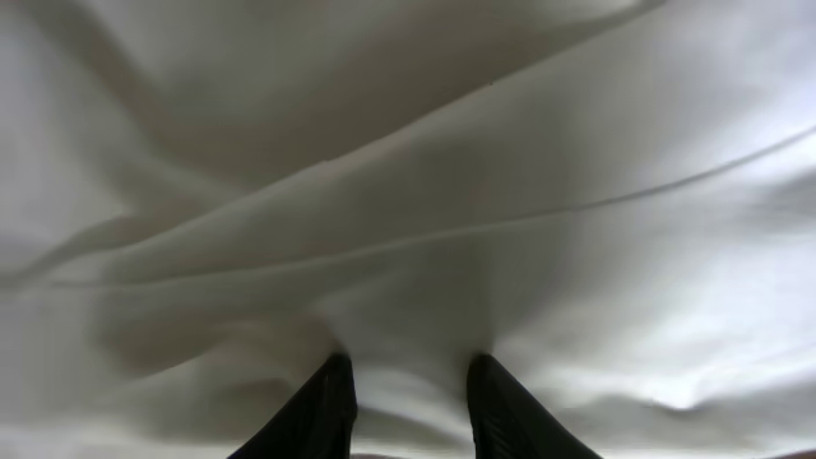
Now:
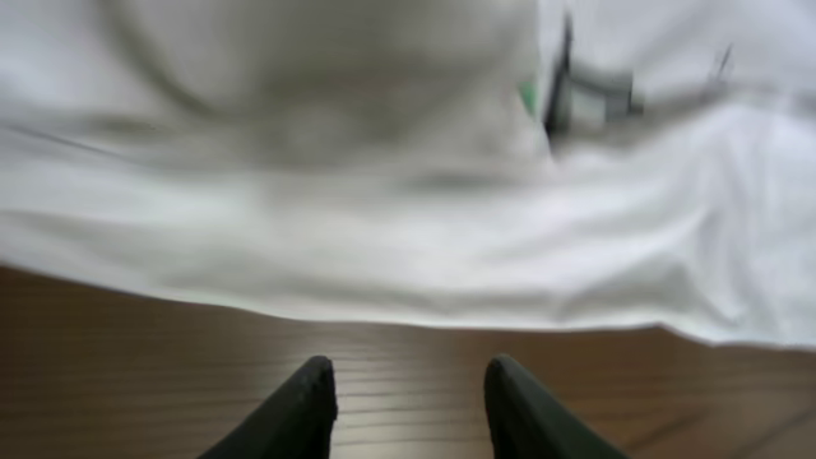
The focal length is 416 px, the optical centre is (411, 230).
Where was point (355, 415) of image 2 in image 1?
out of view
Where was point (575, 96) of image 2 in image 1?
out of view
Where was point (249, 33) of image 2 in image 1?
[269, 66]
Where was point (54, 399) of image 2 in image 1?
out of view
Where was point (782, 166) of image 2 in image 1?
out of view
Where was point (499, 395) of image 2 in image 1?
on the gripper
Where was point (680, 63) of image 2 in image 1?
out of view
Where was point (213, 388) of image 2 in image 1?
out of view
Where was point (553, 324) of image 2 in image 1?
out of view
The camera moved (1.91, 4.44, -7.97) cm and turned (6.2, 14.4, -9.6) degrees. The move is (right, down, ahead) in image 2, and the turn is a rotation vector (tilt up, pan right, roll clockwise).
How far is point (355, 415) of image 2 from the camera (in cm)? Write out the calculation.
Same point in image 1: out of view, so can't triangulate
Depth by eye ≈ 18.9 cm
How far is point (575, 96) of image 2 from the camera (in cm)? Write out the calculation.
Same point in image 1: out of view, so can't triangulate
Depth by eye ≈ 18.5 cm
